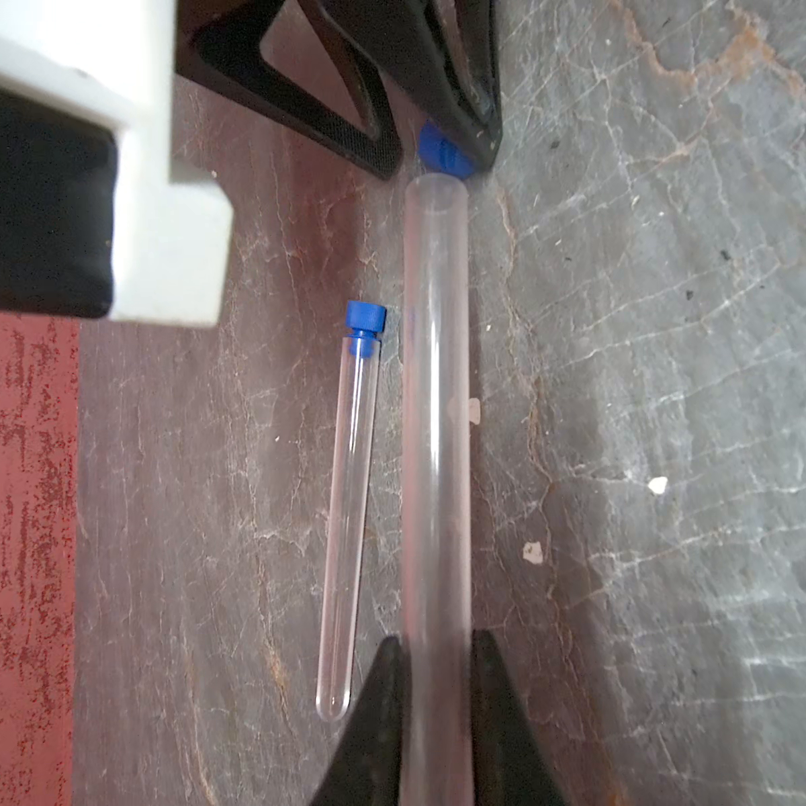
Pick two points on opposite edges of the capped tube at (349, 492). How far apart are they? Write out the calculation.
Real span ≈ 16.6 cm
Endpoints: (328, 719), (367, 303)
Span in pixels = √((367 - 328)² + (719 - 303)²) = 418 px
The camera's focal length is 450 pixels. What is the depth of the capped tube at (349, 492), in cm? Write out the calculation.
Depth = focal length × real span / span in pixels = 450 × 16.6 / 418 = 17.9 cm
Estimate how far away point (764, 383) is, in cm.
10.9
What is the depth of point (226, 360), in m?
0.271
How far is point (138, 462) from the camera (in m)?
0.350
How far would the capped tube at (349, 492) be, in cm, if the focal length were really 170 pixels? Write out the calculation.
Depth = focal length × real span / span in pixels = 170 × 16.6 / 418 = 6.8 cm
